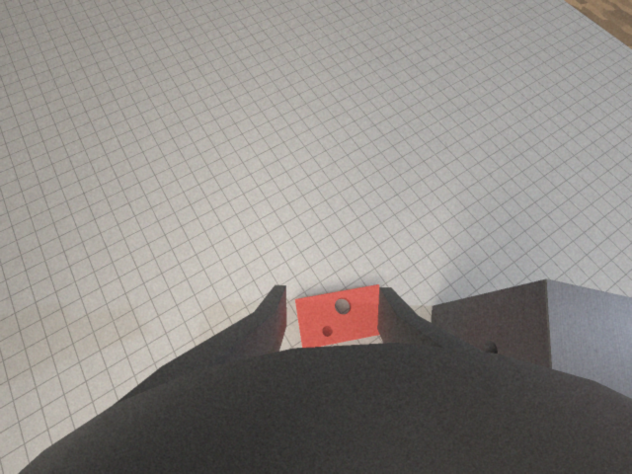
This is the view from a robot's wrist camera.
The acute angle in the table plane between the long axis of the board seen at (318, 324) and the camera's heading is 75 degrees.
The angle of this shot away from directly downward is 20 degrees.
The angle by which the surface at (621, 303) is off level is 0 degrees.
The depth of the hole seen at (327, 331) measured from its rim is 0.005 m.
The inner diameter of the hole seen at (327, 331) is 0.008 m.
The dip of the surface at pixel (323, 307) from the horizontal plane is 0 degrees.
